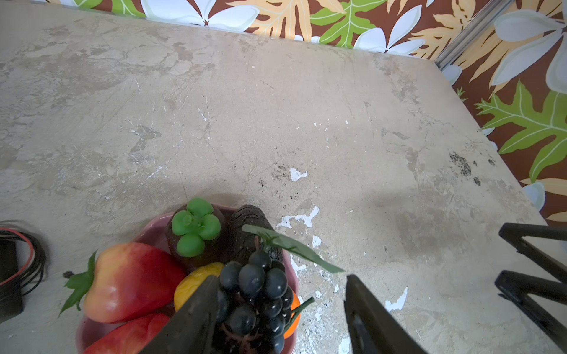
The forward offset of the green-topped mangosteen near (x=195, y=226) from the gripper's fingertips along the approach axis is 77 millimetres.
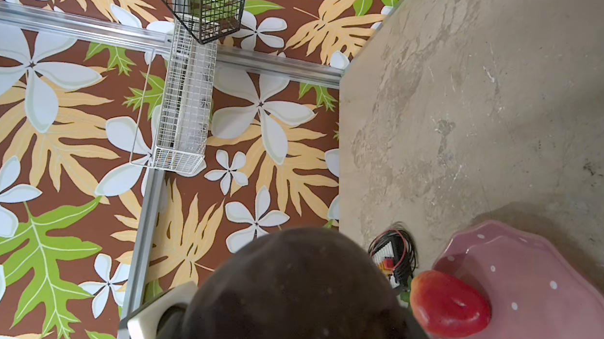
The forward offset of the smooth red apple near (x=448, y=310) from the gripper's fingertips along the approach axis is 158 millimetres.
